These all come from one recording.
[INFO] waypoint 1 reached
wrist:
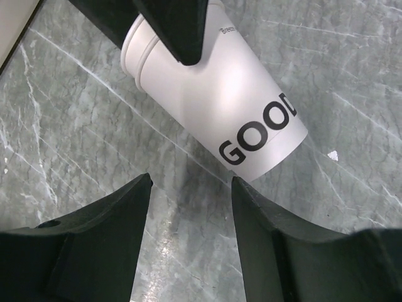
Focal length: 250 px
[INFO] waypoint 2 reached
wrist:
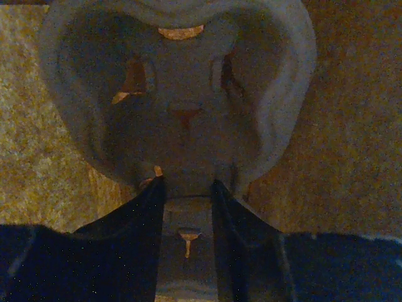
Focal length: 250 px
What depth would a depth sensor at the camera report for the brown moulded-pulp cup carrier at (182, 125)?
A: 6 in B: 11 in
A

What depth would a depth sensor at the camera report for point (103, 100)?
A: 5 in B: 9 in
A

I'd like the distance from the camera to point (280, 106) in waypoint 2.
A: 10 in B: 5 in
B

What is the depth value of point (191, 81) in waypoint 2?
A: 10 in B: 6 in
B

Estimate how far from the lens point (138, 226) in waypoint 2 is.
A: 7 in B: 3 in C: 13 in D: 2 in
B

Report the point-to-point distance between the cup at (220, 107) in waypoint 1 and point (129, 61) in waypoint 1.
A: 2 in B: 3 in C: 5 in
B

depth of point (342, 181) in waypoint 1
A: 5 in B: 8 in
B

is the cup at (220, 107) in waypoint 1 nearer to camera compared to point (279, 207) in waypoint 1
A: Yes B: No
B

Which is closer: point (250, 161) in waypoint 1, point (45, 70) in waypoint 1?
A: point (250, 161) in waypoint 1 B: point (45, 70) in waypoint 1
A

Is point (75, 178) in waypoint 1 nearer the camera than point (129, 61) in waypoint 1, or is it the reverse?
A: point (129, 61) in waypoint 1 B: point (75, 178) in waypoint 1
A

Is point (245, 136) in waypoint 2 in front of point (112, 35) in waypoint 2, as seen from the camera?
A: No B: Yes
A

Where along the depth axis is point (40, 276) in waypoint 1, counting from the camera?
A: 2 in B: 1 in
A

